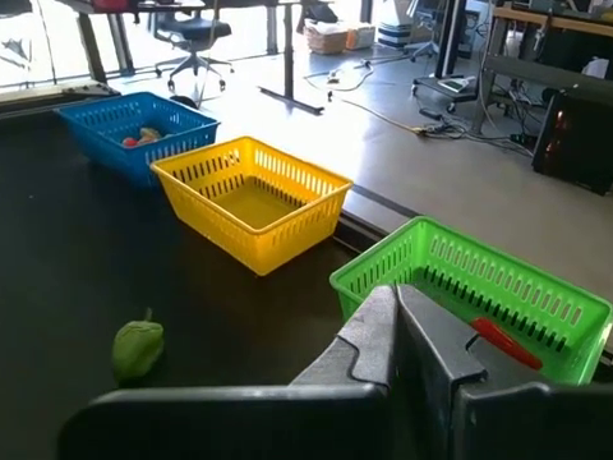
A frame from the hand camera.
On a crowded shelf, which would be harder to squeeze into a gap, the green pepper at (139,337) or the yellow basket at (258,199)?
=> the yellow basket
A case fits the green pepper at (139,337) snugly. Would there be room to spare if the yellow basket at (258,199) were put in it instead?
=> no
If this photo were flipped left-to-right, on which side would the green basket at (479,281) appear, left or right?
=> left
